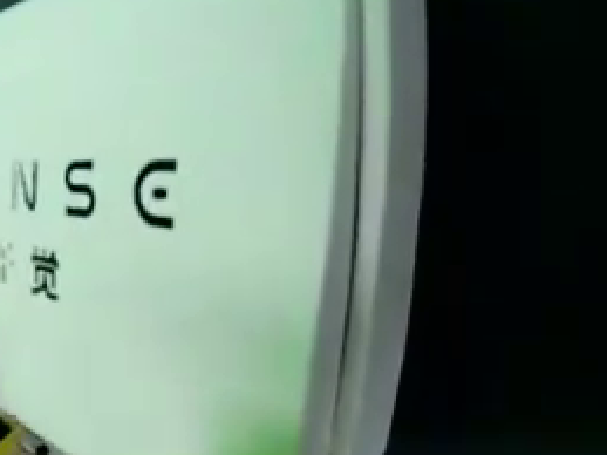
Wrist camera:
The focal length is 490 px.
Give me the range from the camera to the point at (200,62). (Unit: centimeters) 9.4 centimeters
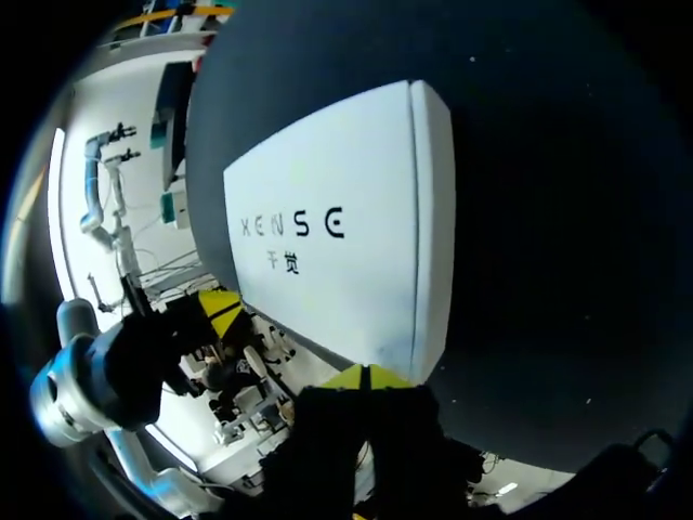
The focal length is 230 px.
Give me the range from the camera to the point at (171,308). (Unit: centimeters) 15.0 centimeters
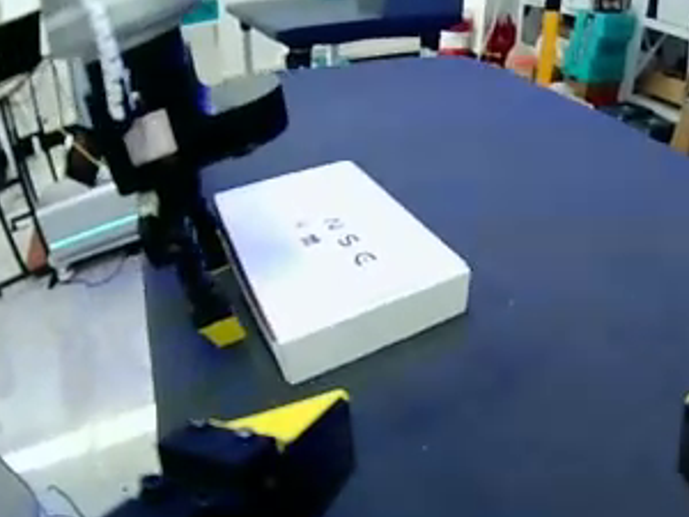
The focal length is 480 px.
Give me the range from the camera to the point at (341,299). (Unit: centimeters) 31.2 centimeters
